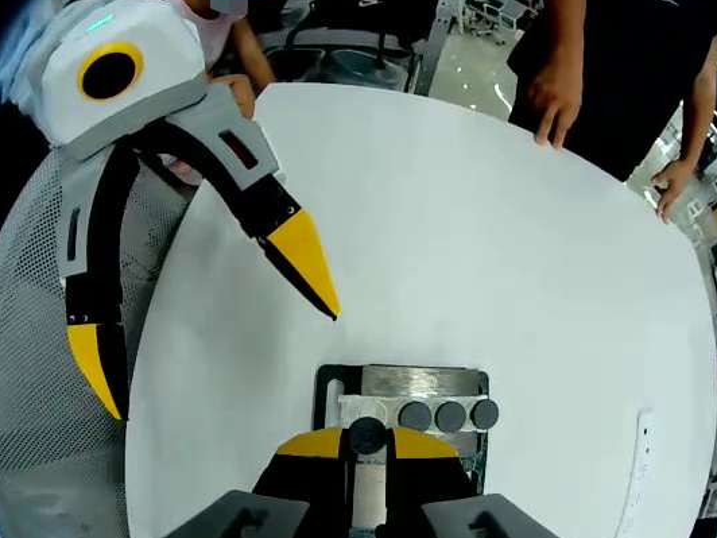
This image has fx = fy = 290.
In this picture, how far from the camera is pixel (418, 395)?
Approx. 160 mm.
how far away is pixel (126, 318) from the camera in this shot
Approx. 204 mm.
Where along the depth axis is pixel (178, 321), counting from the camera?
Approx. 209 mm.
What is the range offset of pixel (425, 60) behind pixel (334, 437)?
Approx. 589 mm.
What's the depth to pixel (549, 379)?
Approx. 212 mm.
I need to know if pixel (492, 383) is closer than 90 mm to the camera. (Y/N)
N.
Kindly provide the distance between pixel (126, 318) and pixel (418, 395).
Approx. 267 mm.
